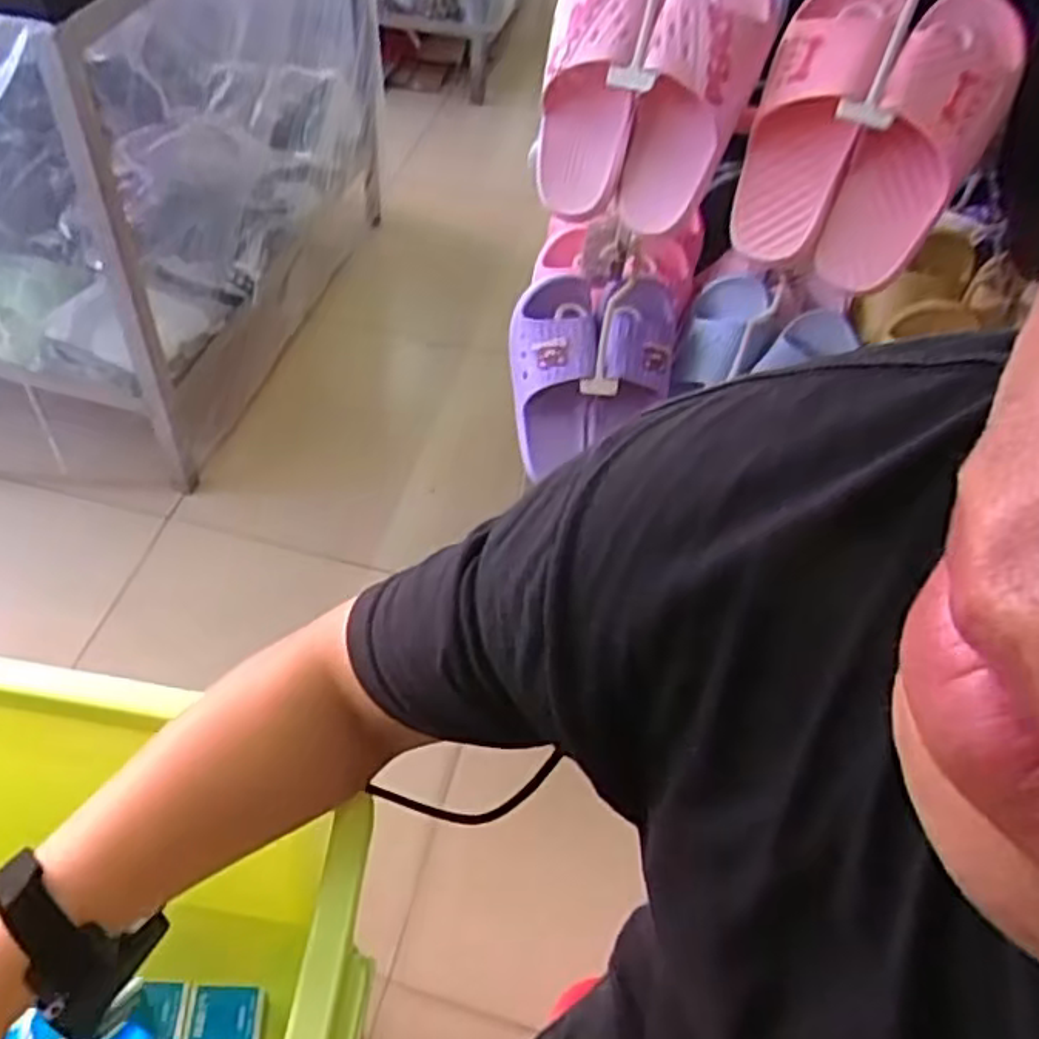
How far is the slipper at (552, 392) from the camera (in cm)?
100.0
